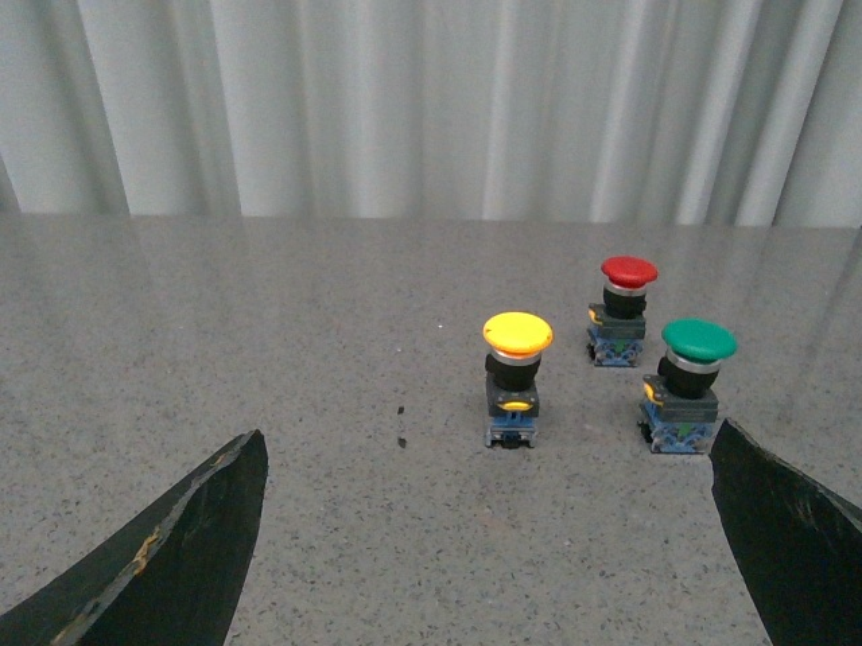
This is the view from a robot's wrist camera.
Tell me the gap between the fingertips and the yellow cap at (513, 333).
It's 7.8 in.
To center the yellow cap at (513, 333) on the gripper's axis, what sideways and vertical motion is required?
Shift 1.4 in right and 3.1 in down.
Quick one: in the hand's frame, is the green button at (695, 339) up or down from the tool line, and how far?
It's 3.2 in down in the gripper's frame.
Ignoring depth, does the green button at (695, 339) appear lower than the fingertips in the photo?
No.
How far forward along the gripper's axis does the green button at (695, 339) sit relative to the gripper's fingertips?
6.9 in ahead.
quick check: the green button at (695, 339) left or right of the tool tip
Confirmed: right.
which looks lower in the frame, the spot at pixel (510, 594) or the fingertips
The spot at pixel (510, 594) is lower in the frame.
